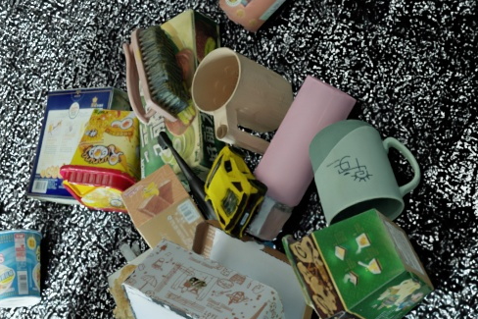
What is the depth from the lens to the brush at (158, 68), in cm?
120.8
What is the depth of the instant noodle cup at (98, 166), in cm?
128.5
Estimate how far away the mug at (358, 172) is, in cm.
98.9
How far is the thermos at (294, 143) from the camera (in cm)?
106.4
